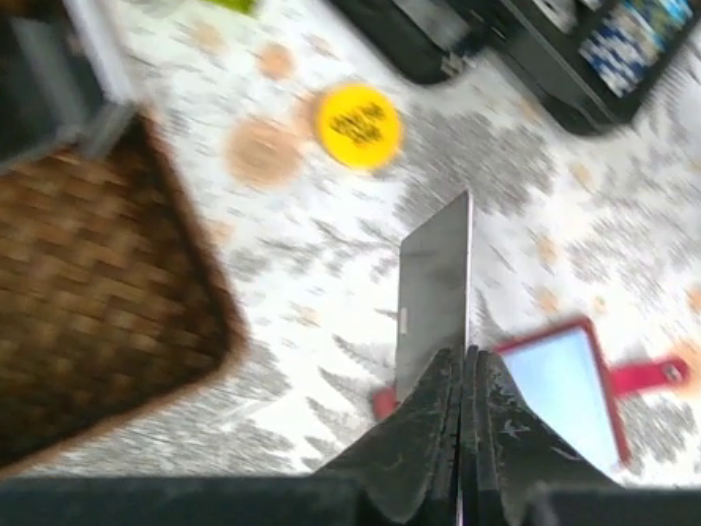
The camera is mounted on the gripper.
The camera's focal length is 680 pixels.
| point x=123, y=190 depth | 37.1 centimetres. |
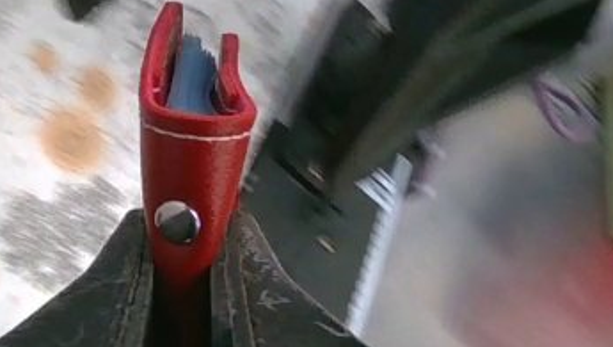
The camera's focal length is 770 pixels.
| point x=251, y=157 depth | 53.6 centimetres. |
